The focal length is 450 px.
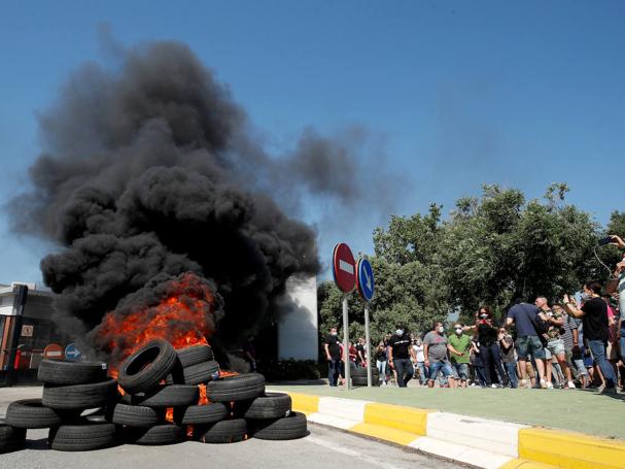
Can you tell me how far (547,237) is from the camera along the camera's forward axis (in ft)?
71.6

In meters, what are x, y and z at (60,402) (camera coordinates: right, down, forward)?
(-2.61, 1.74, 4.68)

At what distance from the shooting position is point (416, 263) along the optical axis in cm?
3423

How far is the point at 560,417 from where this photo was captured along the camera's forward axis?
15.8ft

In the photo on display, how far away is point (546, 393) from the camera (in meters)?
7.08

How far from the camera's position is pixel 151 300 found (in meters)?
14.4

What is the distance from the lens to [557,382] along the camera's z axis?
11585mm

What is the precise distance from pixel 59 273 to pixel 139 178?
14.6ft

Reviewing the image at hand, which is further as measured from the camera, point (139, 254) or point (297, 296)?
point (297, 296)

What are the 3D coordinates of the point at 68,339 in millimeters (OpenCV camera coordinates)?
(-10568, 4550, 19544)

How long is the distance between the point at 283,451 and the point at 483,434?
1.95 m

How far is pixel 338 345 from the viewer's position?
13801mm

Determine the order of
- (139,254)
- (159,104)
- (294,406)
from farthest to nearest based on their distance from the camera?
(159,104), (139,254), (294,406)

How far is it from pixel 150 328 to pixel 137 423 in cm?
892

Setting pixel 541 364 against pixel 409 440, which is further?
pixel 541 364

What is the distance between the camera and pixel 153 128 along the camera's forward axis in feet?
65.5

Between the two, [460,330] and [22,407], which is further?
[460,330]

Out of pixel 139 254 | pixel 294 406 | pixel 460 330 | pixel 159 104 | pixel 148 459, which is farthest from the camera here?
pixel 159 104

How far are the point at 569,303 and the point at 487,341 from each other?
3.90 m

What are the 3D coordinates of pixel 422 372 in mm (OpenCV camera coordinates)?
(3765, 4720, 15599)

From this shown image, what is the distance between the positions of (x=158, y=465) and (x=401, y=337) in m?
9.42

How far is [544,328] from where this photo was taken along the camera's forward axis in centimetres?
891

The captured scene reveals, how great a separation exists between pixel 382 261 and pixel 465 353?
20518mm
